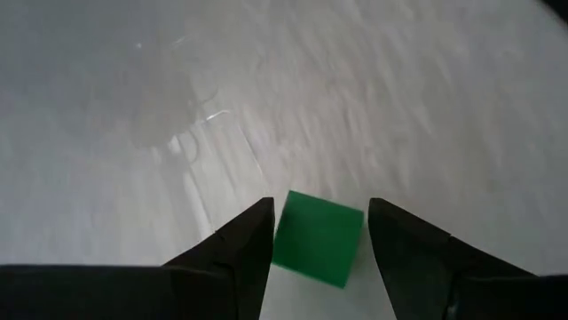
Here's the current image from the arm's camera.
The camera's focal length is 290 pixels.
<question>Pick the nearer of the green cube block at (319, 240) and the spot at (150, 236).</question>
<answer>green cube block at (319, 240)</answer>
<question>Checking: how far is the green cube block at (319, 240) from the spot at (302, 83)? I need it in centimeters.</question>
<answer>9.5</answer>
<question>What's the distance to the spot at (90, 231) from the camera position? I need it in centimeters.</question>
<answer>16.2</answer>
<question>Estimate depth: the spot at (504, 37). I need it in centimeters.</question>
<answer>15.4</answer>
<question>what is distance of the spot at (138, 240) to the camera
I need it in centimeters.</question>
<answer>15.6</answer>
<question>Where along the depth axis is the spot at (302, 83), counting from the camera? I need it in centimeters.</question>
<answer>16.6</answer>
<question>how far away is the spot at (138, 240) from the spot at (504, 37)
I need it in centimeters.</question>
<answer>22.8</answer>
